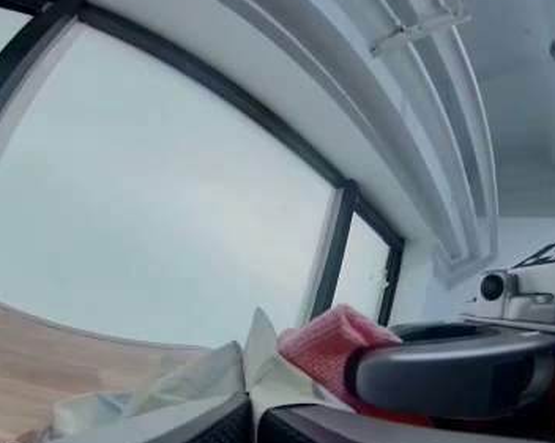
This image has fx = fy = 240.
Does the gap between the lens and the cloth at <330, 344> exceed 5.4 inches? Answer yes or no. no
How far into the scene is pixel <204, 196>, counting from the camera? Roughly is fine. 96 centimeters
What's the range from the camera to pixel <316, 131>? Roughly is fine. 119 centimeters
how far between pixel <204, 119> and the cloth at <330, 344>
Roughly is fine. 108 centimeters
